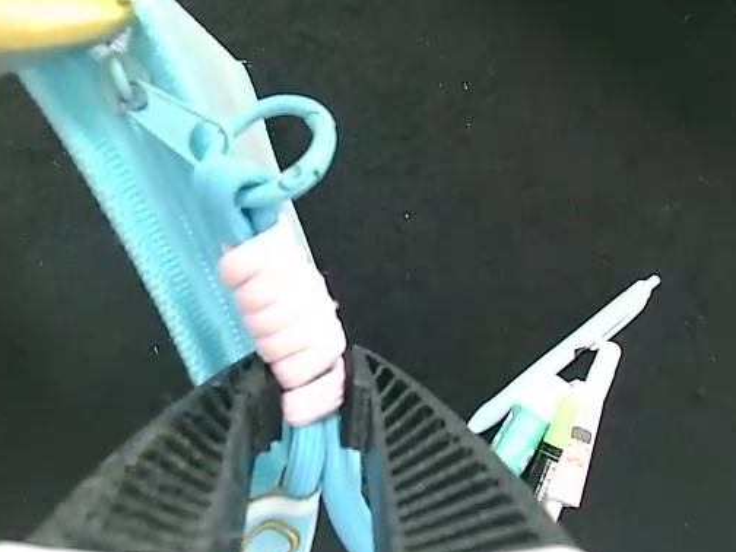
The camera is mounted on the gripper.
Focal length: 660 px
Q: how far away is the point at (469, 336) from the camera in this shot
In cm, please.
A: 34.5
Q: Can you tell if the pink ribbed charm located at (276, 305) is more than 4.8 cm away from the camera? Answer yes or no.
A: yes
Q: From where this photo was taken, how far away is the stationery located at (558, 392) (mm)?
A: 327
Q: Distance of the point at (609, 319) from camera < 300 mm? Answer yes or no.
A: no
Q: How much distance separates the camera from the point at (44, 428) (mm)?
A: 293
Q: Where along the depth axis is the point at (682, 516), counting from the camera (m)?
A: 0.352
